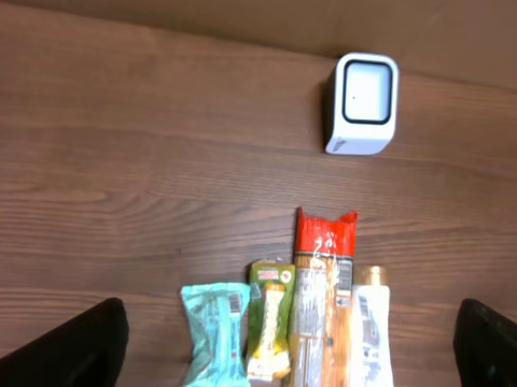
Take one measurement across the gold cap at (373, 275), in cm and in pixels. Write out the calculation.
Actual size ~ 4.1 cm
Endpoints: (353, 275), (386, 275)
Size in pixels = 386 - 353 = 33 px
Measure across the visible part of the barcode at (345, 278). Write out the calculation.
Actual size ~ 4.3 cm
Endpoints: (345, 259), (345, 292)
Size in pixels = 292 - 259 = 33 px
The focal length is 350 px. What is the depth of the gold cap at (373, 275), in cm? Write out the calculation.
Depth = focal length * actual size / size in pixels = 350 * 4.1 / 33 = 43.5 cm
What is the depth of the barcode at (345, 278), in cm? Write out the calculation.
Depth = focal length * actual size / size in pixels = 350 * 4.3 / 33 = 45.6 cm
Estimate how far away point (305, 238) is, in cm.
45.6
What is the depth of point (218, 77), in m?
0.516
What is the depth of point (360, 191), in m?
0.522
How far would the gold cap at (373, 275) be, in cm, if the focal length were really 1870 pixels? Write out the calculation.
Depth = focal length * actual size / size in pixels = 1870 * 4.1 / 33 = 232.3 cm
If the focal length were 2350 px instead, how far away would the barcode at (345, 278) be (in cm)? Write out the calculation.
Depth = focal length * actual size / size in pixels = 2350 * 4.3 / 33 = 306.2 cm
